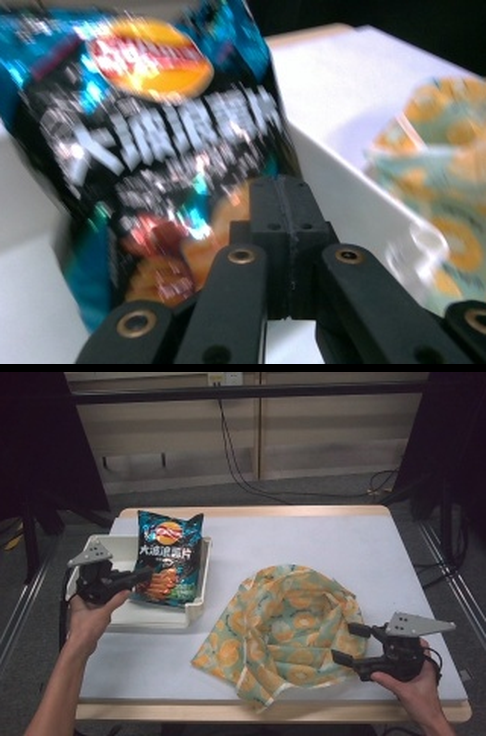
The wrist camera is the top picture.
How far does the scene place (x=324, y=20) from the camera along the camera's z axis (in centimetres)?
151.2

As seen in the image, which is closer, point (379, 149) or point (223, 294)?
point (223, 294)

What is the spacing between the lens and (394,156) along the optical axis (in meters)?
0.266

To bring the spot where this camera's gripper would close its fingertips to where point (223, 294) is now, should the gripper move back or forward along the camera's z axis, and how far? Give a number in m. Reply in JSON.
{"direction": "back", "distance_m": 0.053}

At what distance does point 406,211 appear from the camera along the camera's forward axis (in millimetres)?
183

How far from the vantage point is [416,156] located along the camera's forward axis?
0.256 metres

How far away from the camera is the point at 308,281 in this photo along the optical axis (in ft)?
0.265

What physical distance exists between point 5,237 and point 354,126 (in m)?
0.355

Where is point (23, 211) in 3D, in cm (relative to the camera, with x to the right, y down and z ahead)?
(-14.7, 2.0, 22.0)

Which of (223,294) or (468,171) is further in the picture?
(468,171)

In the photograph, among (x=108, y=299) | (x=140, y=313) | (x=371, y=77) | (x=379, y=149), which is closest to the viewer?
(x=140, y=313)

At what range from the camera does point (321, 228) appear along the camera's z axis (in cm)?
8.1

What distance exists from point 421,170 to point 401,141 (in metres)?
0.033

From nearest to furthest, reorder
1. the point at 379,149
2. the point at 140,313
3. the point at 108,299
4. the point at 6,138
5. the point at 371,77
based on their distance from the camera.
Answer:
the point at 140,313 → the point at 108,299 → the point at 6,138 → the point at 379,149 → the point at 371,77

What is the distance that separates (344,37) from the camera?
58.4 centimetres

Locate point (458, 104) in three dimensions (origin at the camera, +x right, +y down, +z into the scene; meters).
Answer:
(0.177, -0.065, 0.269)

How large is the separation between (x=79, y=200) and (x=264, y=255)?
3.82 inches

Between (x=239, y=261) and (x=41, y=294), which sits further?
(x=41, y=294)

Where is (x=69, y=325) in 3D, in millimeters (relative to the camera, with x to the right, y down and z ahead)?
(-104, 86, 196)

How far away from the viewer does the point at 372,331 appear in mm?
51

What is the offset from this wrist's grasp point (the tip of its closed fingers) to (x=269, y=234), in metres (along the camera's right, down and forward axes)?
(-0.004, 0.005, -0.034)

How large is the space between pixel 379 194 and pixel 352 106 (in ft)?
0.848

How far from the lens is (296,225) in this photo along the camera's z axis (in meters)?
0.082

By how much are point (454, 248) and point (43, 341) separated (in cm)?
28.8

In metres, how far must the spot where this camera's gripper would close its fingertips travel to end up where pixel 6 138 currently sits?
0.169

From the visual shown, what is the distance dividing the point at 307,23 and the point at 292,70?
1.219m

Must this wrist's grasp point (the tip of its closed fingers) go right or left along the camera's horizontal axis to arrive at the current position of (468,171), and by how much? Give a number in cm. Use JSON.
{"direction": "right", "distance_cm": 15.0}
